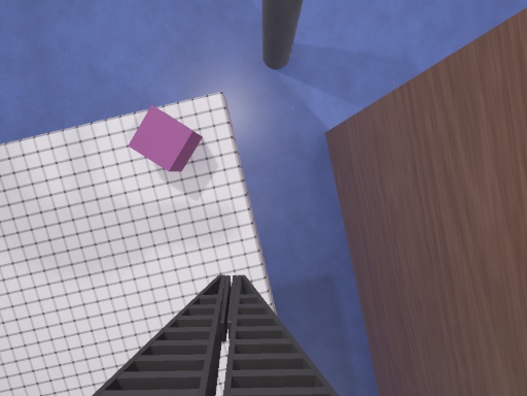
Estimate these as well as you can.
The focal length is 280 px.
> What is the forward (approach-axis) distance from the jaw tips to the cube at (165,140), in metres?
0.086 m
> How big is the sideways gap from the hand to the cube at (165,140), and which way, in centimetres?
left by 5.0 cm
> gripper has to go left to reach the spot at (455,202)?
no
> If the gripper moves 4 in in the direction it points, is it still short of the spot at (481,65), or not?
yes
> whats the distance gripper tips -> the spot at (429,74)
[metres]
0.365 m
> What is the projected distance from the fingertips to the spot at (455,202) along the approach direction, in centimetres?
21.2 cm
